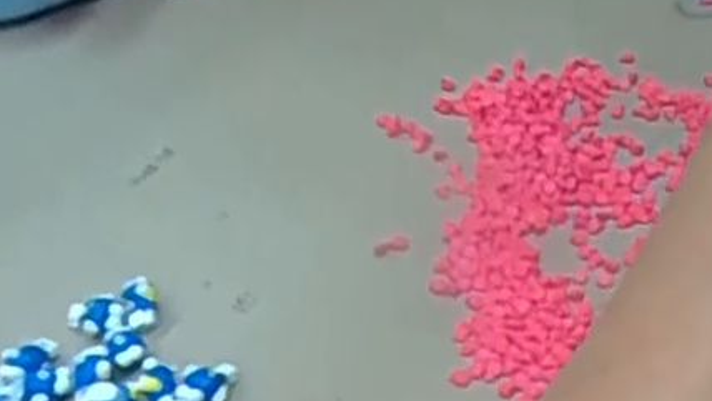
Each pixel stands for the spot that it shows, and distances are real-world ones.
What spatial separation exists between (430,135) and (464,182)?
3.6cm

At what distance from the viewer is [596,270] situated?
1.435 feet

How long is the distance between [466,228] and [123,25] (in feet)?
0.984

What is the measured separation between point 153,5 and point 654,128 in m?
0.313

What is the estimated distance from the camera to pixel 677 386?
220 millimetres

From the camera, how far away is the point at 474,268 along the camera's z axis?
446mm

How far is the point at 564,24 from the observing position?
2.164 feet

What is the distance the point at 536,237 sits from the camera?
460 millimetres

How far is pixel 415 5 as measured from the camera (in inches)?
27.81

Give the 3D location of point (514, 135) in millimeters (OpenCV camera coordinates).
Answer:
(71, -29, 504)

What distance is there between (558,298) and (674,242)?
181 mm

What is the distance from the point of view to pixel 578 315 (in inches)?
16.42

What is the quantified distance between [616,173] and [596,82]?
0.242 feet

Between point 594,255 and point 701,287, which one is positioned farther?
point 594,255

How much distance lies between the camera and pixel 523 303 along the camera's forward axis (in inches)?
16.67

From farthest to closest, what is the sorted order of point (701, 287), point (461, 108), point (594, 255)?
point (461, 108)
point (594, 255)
point (701, 287)

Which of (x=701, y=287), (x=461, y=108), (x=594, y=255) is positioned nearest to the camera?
(x=701, y=287)

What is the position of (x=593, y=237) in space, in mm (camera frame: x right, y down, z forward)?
(96, 15, 455)

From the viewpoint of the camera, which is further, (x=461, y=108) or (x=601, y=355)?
(x=461, y=108)

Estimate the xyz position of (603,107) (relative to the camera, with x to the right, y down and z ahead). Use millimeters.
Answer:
(116, -44, 525)

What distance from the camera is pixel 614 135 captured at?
19.65 inches

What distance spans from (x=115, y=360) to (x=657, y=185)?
0.745ft
